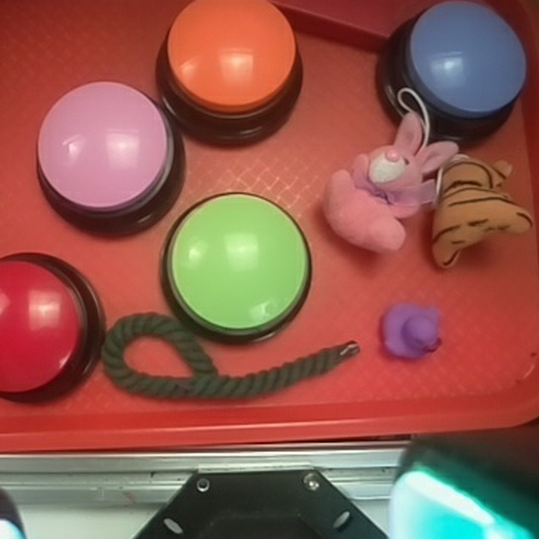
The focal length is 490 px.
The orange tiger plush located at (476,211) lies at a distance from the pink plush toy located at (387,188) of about 48 millimetres.
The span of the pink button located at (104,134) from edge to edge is 73 millimetres.
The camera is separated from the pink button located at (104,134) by 266 millimetres.
